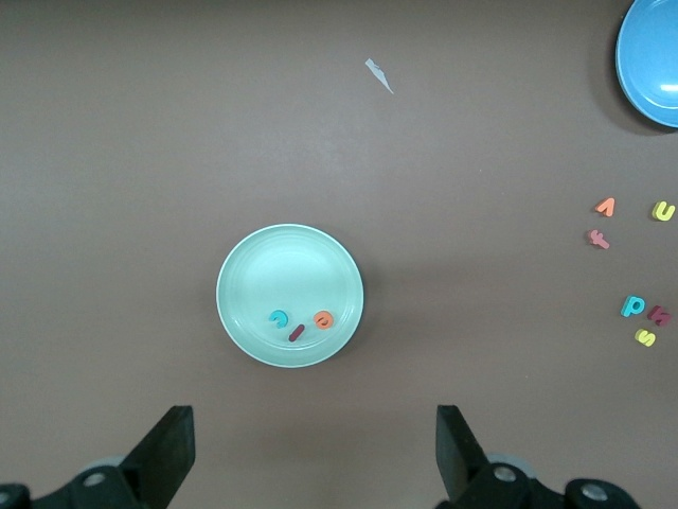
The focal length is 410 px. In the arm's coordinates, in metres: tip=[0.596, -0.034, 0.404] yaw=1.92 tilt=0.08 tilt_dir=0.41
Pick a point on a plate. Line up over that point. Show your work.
Plate: pixel (288, 273)
Spot straight below the gripper: (333, 255)
Error right in the picture ≈ -0.062 m
Error up in the picture ≈ -0.023 m
Picture right, in the arm's axes = (cos(yaw), sin(yaw)) = (cos(1.92), sin(1.92)) = (-0.342, 0.940)
Picture up, in the arm's axes = (-sin(yaw), cos(yaw)) = (-0.940, -0.342)
Move = error right × picture right + error up × picture up = -0.062 × (-0.342, 0.940) + (-0.023) × (-0.940, -0.342) = (0.043, -0.050) m
Goal = tip + move = (0.596, -0.034) + (0.043, -0.050) = (0.639, -0.084) m
Distance to move = √(0.043² + (-0.050)²) = 0.066 m
Lined up to begin with (within 0.02 m)? 0.066 ≥ 0.02, so no
